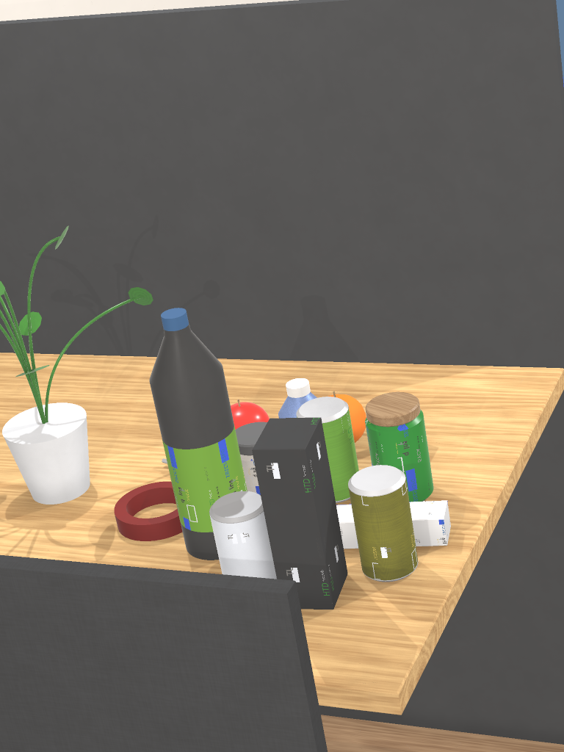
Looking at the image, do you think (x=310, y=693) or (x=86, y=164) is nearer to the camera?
(x=310, y=693)

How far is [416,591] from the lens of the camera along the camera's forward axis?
183.8 centimetres

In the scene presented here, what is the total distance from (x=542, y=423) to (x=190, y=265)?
2.133ft

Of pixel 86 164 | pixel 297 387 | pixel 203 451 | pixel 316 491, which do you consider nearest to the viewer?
pixel 316 491

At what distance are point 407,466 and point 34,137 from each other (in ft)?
2.99

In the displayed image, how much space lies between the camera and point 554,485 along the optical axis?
2.47 meters

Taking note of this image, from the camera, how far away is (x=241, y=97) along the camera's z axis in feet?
7.74

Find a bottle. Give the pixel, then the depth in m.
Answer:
[194,429], 1.891 m

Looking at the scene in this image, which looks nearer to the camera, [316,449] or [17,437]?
[316,449]

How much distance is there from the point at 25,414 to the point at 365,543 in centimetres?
57.3

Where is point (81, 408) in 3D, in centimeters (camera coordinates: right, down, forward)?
(-26.9, 4.4, 217.4)

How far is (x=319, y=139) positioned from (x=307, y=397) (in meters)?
0.46

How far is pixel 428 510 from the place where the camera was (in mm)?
1919

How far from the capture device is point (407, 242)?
2368mm

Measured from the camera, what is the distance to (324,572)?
5.940 feet

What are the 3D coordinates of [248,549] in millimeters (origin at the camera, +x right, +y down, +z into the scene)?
(-38, 196, 1823)

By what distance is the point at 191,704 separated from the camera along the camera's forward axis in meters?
1.48

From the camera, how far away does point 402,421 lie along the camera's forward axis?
1.95 meters
